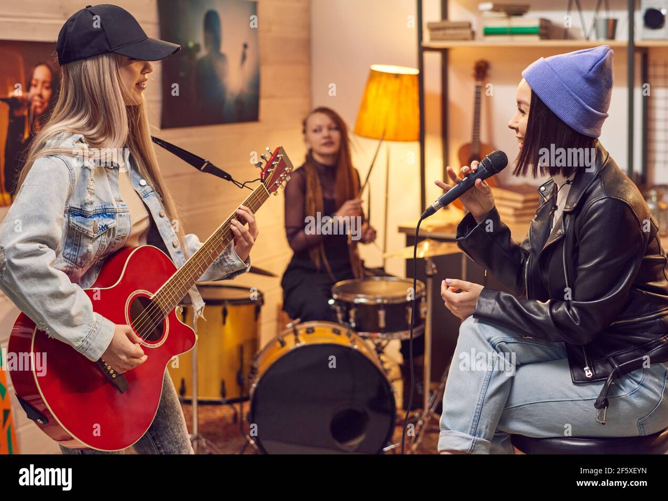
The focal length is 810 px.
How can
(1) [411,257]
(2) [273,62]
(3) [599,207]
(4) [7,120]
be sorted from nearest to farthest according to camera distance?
(3) [599,207]
(4) [7,120]
(1) [411,257]
(2) [273,62]

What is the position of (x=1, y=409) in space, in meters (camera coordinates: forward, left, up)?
(2.56, 1.04, -0.50)

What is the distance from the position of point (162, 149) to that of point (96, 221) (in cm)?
151

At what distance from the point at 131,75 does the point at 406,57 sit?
102 inches

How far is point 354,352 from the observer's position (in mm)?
3096

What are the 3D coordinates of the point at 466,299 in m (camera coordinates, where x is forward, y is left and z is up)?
(1.99, -0.32, -0.12)

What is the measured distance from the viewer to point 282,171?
2.30 m

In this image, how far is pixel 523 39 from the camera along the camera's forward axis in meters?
3.80

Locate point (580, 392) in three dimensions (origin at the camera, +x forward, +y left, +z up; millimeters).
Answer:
(1894, -573, -331)

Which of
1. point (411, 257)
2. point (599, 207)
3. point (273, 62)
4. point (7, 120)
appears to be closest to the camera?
point (599, 207)

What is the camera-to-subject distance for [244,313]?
3.51 meters

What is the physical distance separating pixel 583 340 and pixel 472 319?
0.27 meters

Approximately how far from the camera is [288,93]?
14.6 feet

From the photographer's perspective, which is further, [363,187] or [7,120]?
[363,187]

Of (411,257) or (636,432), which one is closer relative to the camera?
(636,432)

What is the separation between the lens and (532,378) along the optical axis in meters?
1.93

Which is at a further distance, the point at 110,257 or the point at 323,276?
the point at 323,276

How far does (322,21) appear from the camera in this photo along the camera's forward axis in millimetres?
4574

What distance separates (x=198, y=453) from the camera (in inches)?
129

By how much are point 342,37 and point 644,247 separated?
9.81 ft

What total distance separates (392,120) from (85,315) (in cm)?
238

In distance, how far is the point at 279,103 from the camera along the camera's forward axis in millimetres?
4363

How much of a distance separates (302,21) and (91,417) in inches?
122
